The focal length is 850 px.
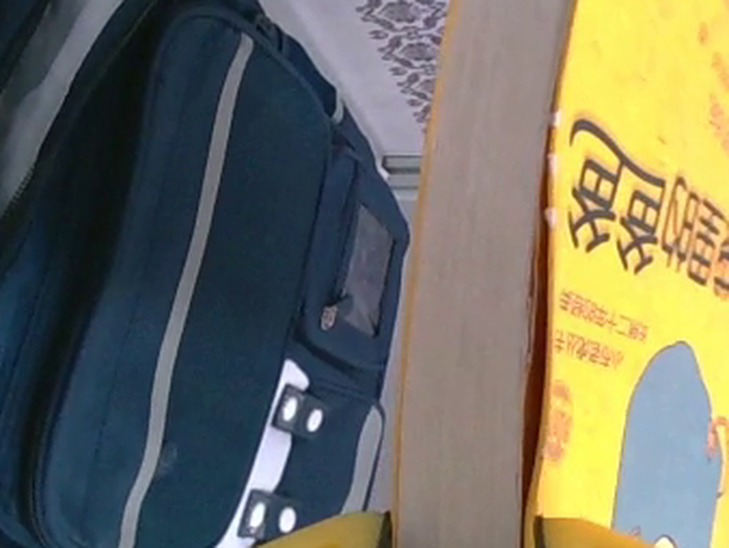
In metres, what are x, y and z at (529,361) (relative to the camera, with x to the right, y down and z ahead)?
(0.016, 0.008, 0.082)

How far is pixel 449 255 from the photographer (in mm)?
84

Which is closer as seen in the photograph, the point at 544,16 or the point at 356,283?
the point at 544,16

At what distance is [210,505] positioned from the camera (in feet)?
1.341

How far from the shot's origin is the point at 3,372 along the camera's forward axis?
27.9 centimetres

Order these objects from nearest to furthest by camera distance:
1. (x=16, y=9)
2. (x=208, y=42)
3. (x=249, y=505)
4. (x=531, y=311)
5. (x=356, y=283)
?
(x=531, y=311) < (x=16, y=9) < (x=208, y=42) < (x=249, y=505) < (x=356, y=283)

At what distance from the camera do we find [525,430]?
0.269 feet

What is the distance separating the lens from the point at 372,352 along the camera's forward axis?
1.939 ft

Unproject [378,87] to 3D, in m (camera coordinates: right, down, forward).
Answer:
(0.014, -0.168, 0.762)

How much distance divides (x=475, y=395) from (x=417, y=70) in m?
0.669

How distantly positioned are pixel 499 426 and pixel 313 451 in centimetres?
44.5

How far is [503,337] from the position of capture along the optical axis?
8.2 centimetres

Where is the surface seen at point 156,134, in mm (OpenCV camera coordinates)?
(-77, -52, 325)

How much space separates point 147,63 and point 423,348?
268mm

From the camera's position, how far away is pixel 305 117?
1.552ft

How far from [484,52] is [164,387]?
29.6 cm

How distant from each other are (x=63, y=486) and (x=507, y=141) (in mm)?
270

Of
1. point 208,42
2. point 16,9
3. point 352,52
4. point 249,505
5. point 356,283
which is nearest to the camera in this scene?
point 16,9

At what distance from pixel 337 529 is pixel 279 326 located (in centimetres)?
37.6

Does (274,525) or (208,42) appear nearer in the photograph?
(208,42)

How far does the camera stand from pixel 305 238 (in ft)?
1.613

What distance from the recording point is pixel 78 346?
0.301 metres

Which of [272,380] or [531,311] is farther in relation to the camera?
[272,380]
